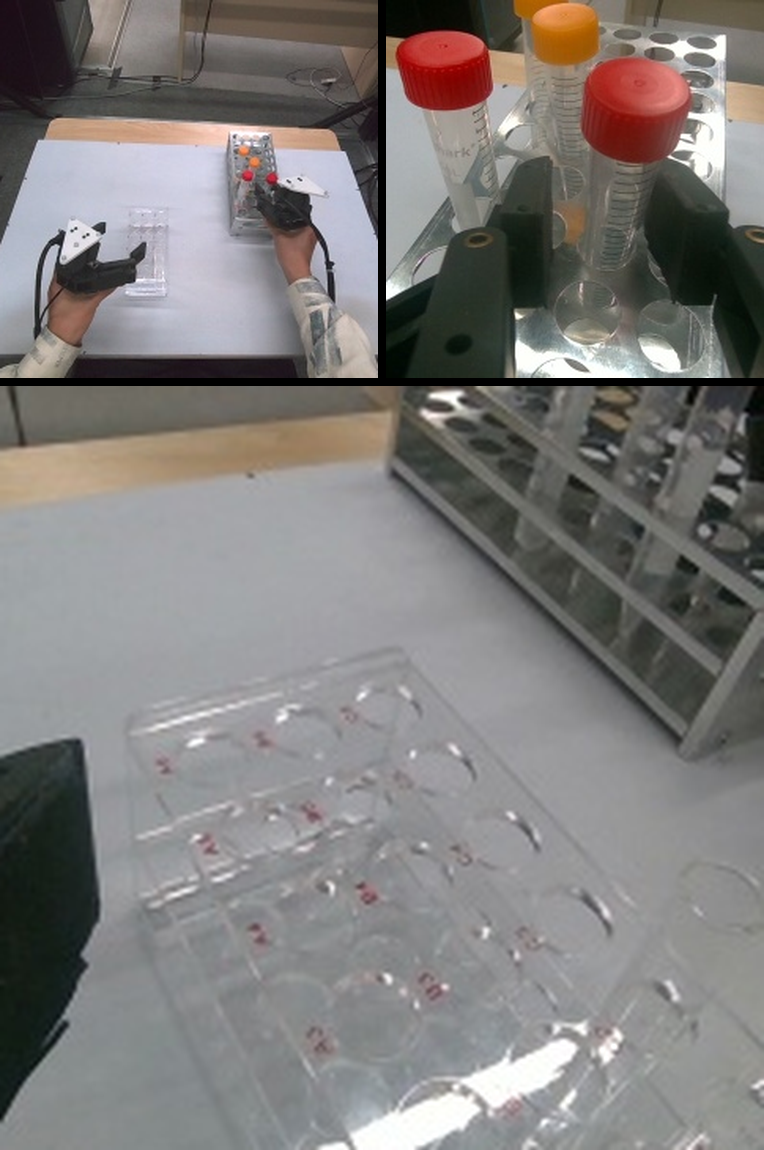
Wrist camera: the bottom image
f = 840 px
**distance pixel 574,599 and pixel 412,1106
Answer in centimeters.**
27.5 centimeters

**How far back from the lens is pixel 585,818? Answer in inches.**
11.6 inches

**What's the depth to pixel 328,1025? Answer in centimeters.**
14.9 centimeters

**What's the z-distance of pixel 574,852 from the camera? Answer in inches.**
7.4 inches

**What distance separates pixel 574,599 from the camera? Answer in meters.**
0.369 meters

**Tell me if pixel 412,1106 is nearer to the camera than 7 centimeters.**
no

